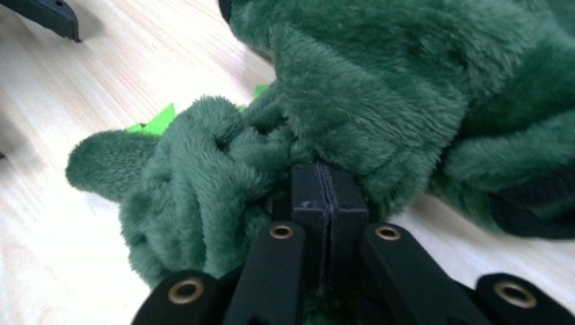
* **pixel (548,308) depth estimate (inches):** 2.0
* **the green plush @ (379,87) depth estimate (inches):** 3.6
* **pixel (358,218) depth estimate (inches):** 2.9
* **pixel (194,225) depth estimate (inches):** 3.3
